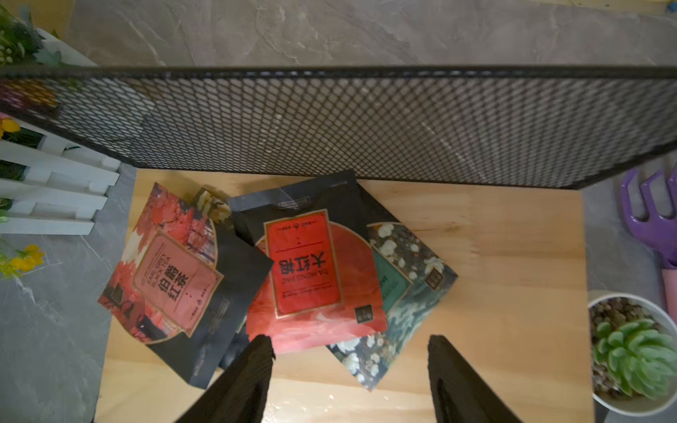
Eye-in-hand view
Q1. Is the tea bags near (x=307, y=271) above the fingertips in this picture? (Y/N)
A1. Y

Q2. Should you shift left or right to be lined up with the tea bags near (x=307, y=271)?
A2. Left

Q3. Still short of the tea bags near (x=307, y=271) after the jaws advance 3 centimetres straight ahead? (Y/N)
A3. Y

